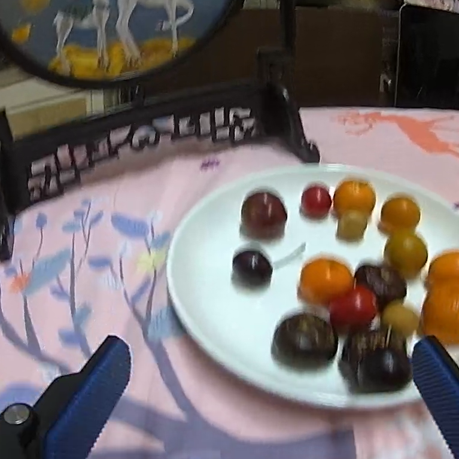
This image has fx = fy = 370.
1. Is the red cherry tomato at x=357, y=308's center x pixel coordinate greater than the dark cherry at x=251, y=264's?
yes
2. To push the dark cherry at x=251, y=264 closer to the red cherry tomato at x=357, y=308, which way in the camera image should the gripper shove it, left or right?
right
